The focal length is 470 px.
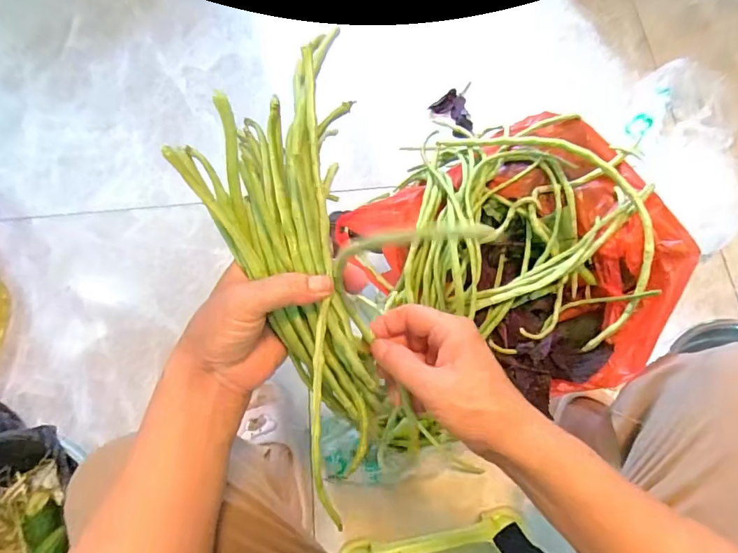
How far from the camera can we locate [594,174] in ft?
1.893

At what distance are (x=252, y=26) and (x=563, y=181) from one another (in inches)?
34.97

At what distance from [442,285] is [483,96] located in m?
0.636

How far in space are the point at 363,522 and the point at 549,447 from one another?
0.560 meters

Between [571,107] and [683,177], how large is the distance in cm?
27.7

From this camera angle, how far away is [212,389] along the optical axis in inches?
11.95

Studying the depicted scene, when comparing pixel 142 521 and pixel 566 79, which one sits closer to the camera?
pixel 142 521

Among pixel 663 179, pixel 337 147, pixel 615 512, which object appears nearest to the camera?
pixel 615 512

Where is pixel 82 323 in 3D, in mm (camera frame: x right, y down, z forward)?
(-525, 86, 863)

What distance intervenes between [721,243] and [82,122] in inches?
49.14

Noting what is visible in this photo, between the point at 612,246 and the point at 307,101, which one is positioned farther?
the point at 612,246

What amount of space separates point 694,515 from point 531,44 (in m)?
1.064

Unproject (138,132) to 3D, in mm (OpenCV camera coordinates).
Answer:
(-502, -313, 1025)

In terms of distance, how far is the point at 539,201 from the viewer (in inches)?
23.32

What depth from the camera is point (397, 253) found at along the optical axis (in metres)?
0.597

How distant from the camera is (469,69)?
1102mm

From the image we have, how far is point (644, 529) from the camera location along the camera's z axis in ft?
0.891

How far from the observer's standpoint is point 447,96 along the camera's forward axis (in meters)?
1.026

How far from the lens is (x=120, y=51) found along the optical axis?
3.332 ft

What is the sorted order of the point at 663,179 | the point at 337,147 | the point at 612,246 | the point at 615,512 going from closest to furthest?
the point at 615,512 < the point at 612,246 < the point at 663,179 < the point at 337,147

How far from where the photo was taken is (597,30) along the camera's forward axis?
1.085 m

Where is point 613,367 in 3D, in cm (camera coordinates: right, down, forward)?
(28.1, 10.5, 54.3)

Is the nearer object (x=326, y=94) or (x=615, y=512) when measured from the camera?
(x=615, y=512)
